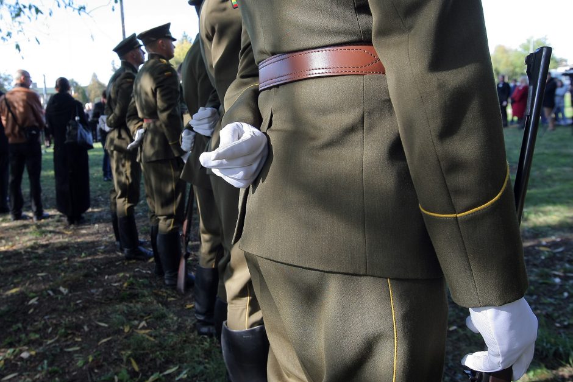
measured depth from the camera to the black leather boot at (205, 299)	424 centimetres
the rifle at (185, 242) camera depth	466 centimetres
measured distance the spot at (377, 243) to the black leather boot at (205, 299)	211 centimetres
